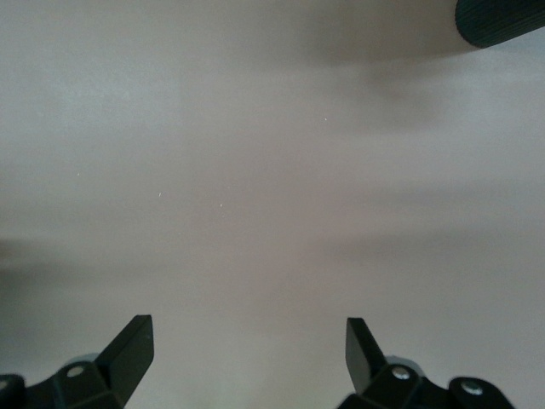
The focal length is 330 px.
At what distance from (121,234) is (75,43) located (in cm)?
29.2

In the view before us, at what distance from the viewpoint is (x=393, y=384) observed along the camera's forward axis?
100 mm

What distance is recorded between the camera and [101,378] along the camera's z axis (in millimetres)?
110

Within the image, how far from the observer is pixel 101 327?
0.577 metres

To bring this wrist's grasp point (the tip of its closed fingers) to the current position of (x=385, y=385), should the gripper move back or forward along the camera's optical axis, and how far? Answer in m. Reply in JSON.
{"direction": "back", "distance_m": 0.064}

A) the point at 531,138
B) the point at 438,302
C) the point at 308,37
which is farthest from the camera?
the point at 438,302

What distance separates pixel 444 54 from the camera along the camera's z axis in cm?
47.6

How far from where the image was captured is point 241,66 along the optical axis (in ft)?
1.573

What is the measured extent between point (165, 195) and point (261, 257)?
0.606 feet

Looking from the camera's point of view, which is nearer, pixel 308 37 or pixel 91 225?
pixel 308 37

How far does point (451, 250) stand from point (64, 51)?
2.212 ft

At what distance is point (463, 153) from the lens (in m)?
0.508

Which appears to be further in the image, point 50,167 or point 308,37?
point 50,167

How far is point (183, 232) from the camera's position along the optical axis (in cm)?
53.7

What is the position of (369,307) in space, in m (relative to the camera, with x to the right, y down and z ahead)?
(0.163, 0.175, 0.568)

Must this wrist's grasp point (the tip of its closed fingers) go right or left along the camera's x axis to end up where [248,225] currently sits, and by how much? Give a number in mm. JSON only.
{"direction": "left", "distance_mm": 32}

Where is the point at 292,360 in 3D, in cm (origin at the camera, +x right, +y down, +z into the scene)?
(3.2, 28.0, 59.3)

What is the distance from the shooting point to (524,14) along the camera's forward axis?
13.62 inches

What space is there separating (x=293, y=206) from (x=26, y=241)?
1.458 ft

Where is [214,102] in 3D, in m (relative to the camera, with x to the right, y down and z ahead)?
(-0.090, -0.154, 0.491)

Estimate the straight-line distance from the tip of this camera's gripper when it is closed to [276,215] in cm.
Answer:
37.0

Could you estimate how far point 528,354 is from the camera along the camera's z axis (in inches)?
23.20

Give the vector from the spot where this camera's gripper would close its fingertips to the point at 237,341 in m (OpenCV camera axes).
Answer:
(-0.056, 0.181, 0.419)

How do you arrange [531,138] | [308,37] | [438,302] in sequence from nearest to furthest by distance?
[308,37], [531,138], [438,302]

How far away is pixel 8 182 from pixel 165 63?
1.041 feet

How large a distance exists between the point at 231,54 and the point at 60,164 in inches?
12.42

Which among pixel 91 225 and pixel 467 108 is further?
pixel 91 225
